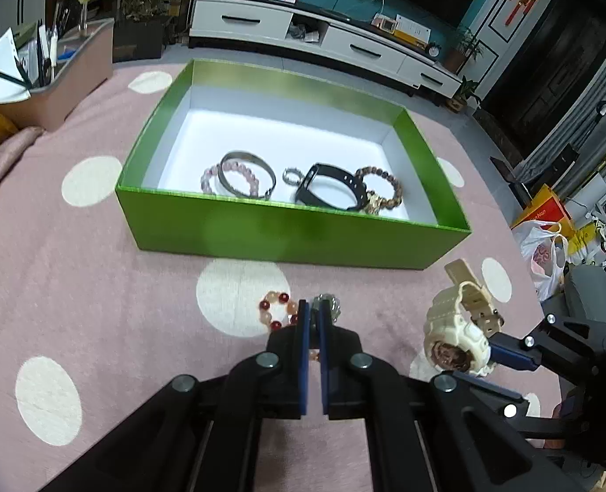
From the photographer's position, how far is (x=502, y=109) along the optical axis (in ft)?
6.889

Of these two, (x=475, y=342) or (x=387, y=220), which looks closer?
(x=475, y=342)

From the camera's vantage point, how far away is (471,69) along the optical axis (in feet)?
5.711

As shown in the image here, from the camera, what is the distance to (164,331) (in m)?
0.167

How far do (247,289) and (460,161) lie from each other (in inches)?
18.64

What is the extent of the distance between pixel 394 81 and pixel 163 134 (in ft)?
6.652

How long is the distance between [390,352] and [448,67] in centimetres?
245.2

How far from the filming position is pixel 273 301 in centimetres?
20.5

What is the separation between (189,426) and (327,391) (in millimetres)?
41

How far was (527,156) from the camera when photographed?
1.803m

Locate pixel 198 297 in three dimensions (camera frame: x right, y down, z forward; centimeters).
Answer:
(-7.8, 3.8, 18.9)

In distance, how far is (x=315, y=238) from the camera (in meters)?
0.194

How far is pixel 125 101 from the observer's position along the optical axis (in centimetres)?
27.1

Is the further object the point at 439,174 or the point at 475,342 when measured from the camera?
the point at 439,174

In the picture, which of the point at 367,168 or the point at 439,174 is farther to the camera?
the point at 367,168

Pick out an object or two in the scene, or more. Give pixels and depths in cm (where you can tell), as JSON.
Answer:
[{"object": "black band", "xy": [327, 186]}, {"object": "green box", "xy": [285, 232], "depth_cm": 18.5}, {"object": "long white TV cabinet", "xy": [325, 43], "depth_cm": 137.1}]

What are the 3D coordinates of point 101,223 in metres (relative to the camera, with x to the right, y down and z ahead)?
(-0.177, -0.018, 0.188)

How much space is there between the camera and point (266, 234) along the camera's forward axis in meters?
0.184
